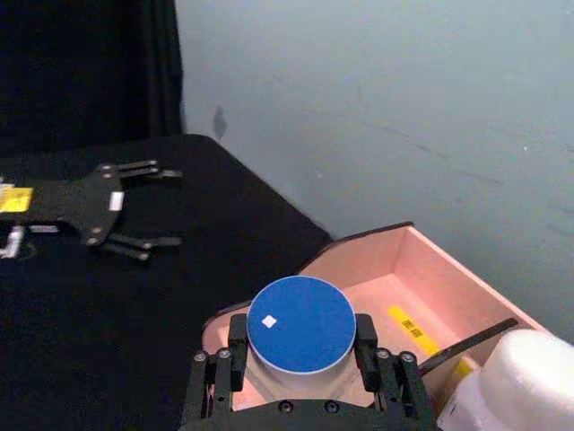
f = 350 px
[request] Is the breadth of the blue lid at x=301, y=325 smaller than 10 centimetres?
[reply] Yes.
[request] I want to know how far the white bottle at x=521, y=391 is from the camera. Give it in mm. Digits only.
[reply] 131
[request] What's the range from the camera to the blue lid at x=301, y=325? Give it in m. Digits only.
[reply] 0.148
